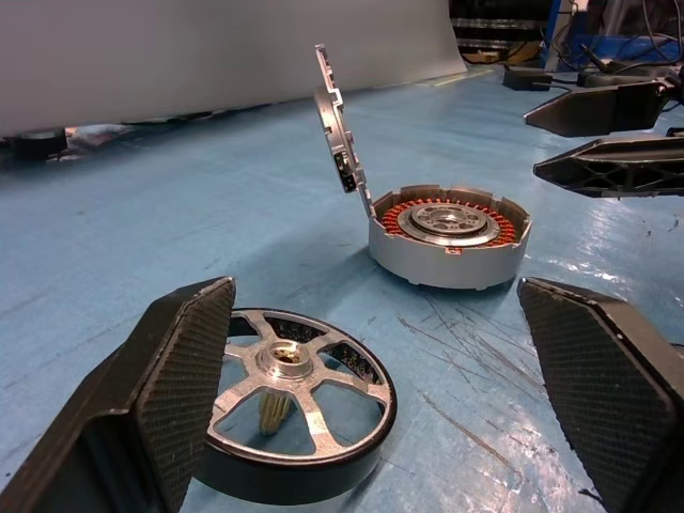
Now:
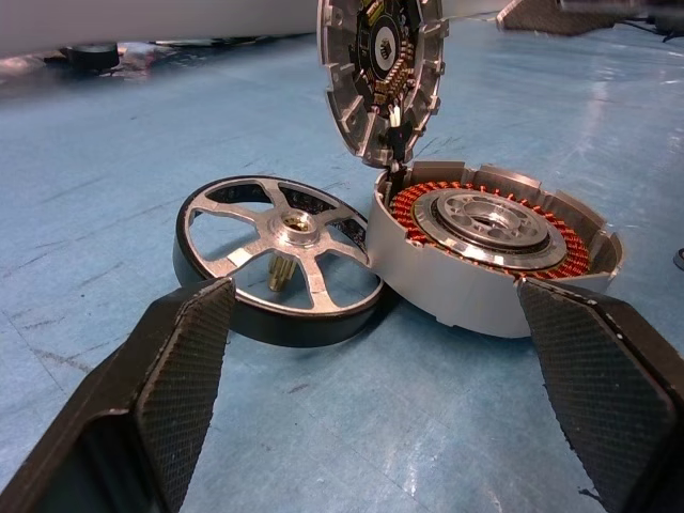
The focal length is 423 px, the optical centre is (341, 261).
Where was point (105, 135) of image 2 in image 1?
[48, 236]
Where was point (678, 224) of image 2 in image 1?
[655, 311]
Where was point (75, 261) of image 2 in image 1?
[0, 420]
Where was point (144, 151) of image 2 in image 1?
[92, 255]
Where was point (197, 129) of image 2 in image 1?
[151, 224]
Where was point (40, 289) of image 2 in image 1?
out of view
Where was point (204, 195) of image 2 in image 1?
hidden
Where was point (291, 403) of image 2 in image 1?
out of view
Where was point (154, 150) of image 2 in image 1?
[103, 253]
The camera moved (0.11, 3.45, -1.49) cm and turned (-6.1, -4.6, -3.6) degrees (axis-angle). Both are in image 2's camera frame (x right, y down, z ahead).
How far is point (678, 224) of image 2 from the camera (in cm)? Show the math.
In image 1: (655, 311)
Lens distortion: small
Without the rotation = (655, 311) rotated by (6.1, 4.6, 3.6) degrees = (705, 289)
Disparity in y = 289 - 224 = 65 px
Pixels from centre = 289 - 261 = 28 px
Depth = (focal length * move down - pixels from centre * move ahead) / disparity = (423 * 3.45 - 28 * (-1.49)) / 65 = (1459.35 - (-41.72)) / 65 = 1501.07 / 65 = 23.1 cm
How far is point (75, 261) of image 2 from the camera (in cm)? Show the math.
In image 1: (0, 420)
Lens distortion: small
Without the rotation = (0, 420) rotated by (6.1, 4.6, 3.6) degrees = (55, 344)
Disparity in y = 344 - 261 = 83 px
Pixels from centre = 344 - 261 = 83 px
Depth = (focal length * move down - pixels from centre * move ahead) / disparity = (423 * 3.45 - 83 * (-1.49)) / 83 = (1459.35 - (-123.67)) / 83 = 1583.02 / 83 = 19.1 cm
